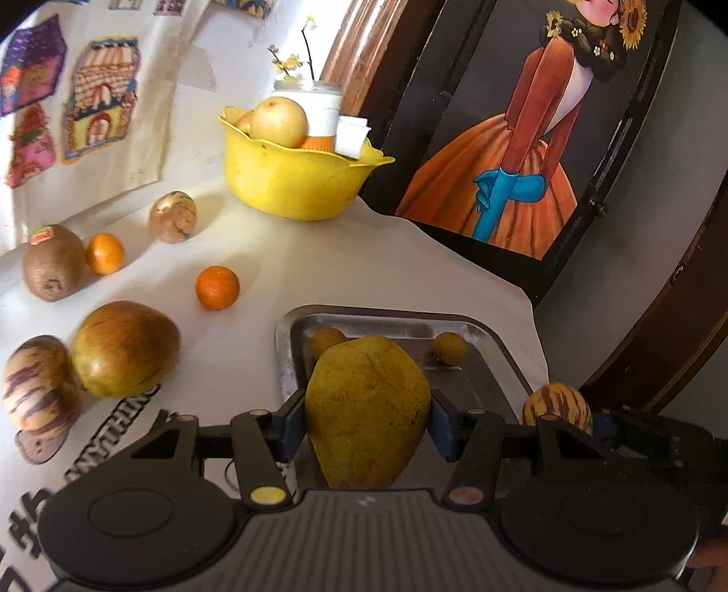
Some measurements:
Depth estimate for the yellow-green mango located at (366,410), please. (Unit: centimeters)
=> 11.8 centimeters
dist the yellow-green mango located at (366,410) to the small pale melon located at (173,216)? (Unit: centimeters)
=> 24.4 centimeters
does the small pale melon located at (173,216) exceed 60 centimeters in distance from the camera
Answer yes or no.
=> no
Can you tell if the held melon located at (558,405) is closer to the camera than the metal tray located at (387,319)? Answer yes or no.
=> yes
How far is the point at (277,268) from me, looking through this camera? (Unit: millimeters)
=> 299 millimeters
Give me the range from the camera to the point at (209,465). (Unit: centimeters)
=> 14.8 centimeters
